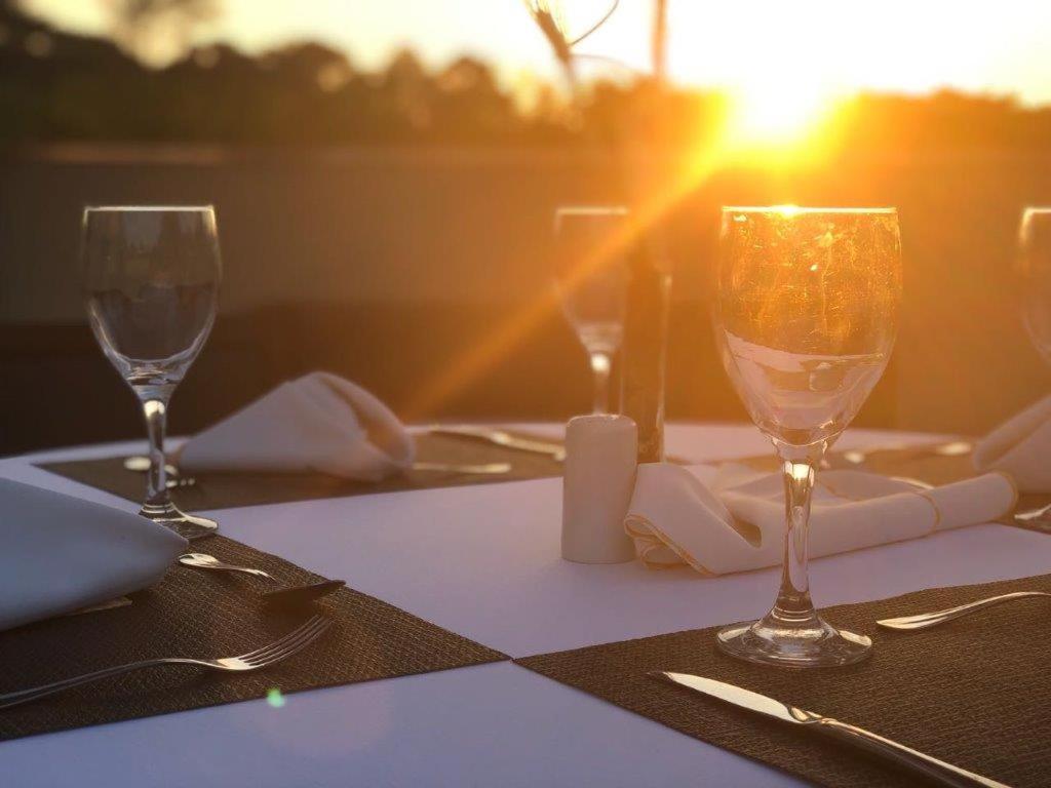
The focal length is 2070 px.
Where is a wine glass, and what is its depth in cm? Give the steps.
Pixel: (805, 377)
Opposite edges: (789, 663), (812, 209)
Apparent size = √((812 - 789)² + (663 - 209)²) = 455 px
True size ≈ 17.6 cm
Distance from the camera = focal length × true size / apparent size = 2070 × 17.6 / 455 = 80.1 cm
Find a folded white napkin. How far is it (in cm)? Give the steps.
Pixel: (760, 513)
Opposite edges: (624, 522), (1015, 500)
Apparent size = √((1015 - 624)² + (522 - 500)²) = 392 px
True size ≈ 18.7 cm
Distance from the camera = focal length × true size / apparent size = 2070 × 18.7 / 392 = 98.7 cm
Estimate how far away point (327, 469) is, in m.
1.184
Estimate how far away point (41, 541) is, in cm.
87.8
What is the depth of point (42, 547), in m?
0.876
